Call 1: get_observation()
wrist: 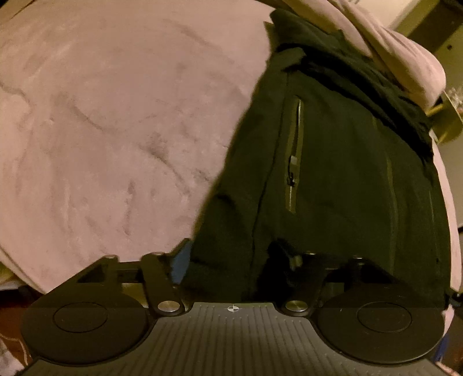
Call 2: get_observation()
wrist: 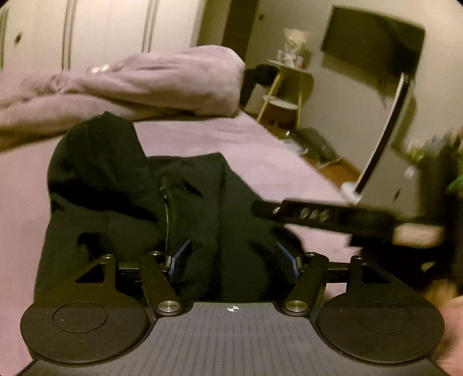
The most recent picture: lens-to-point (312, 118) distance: 2.03 metres.
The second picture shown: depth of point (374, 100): 1.45 metres.
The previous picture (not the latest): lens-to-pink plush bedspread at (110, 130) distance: 0.16 metres.
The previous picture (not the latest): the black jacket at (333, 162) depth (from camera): 0.21 metres.
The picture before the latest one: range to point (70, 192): 0.13 metres.
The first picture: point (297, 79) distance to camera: 0.26 metres.
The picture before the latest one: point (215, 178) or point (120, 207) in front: Point (120, 207).
